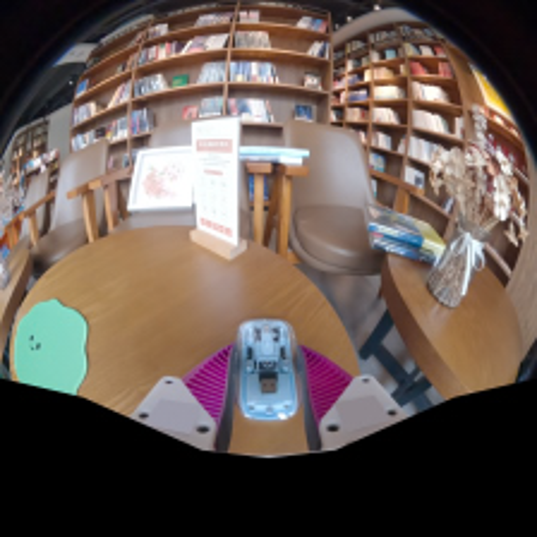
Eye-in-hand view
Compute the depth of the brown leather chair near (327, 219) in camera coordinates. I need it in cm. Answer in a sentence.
The range from the camera to the brown leather chair near (327, 219) is 77.2 cm.

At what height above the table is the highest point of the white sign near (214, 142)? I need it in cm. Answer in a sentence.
Measured up from the table, the highest point of the white sign near (214, 142) is at 20.9 cm.

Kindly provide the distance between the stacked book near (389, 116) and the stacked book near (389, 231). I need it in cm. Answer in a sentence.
The estimated distance from the stacked book near (389, 231) to the stacked book near (389, 116) is 245.9 cm.

